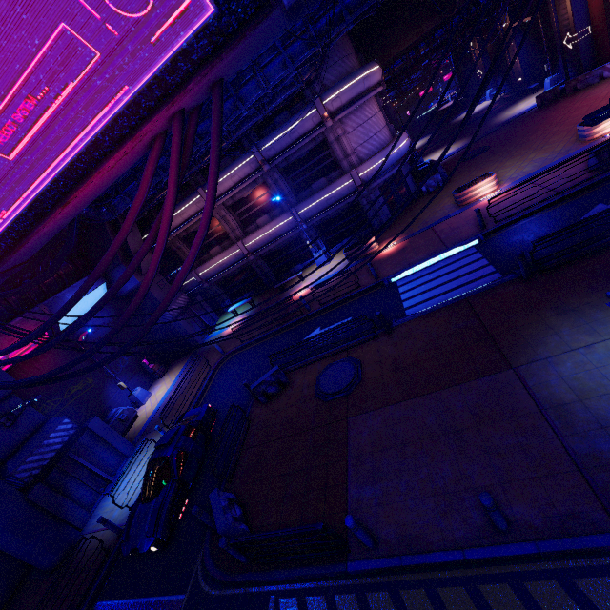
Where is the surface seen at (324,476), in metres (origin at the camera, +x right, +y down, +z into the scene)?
(0.56, 4.93, 8.80)

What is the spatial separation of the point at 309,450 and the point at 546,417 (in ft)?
21.2

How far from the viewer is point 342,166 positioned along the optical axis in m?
20.6

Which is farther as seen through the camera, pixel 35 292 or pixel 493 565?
pixel 35 292

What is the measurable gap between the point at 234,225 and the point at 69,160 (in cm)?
2145

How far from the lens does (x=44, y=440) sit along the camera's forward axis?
14016mm

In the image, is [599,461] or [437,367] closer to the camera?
[599,461]

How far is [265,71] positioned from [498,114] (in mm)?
28148

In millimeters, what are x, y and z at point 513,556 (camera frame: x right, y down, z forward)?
(3718, 4484, 5445)

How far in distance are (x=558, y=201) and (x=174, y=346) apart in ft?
83.2

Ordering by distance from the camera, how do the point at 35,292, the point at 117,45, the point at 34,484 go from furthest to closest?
the point at 35,292, the point at 34,484, the point at 117,45

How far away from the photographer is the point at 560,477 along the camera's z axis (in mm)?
5902

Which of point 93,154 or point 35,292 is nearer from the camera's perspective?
point 93,154

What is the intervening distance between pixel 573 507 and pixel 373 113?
71.3ft

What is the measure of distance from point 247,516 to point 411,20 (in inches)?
1248

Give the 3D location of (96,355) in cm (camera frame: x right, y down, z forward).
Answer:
(-1420, 348, 2080)

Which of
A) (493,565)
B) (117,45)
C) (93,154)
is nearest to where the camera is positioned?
(117,45)

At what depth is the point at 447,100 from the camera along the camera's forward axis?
60.2 metres

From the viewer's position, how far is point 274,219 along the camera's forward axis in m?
22.5

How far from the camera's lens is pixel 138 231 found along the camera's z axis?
2270 centimetres

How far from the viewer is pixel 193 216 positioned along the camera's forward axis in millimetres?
23359

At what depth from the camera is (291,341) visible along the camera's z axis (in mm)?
16844

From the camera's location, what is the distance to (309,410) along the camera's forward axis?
37.2 ft
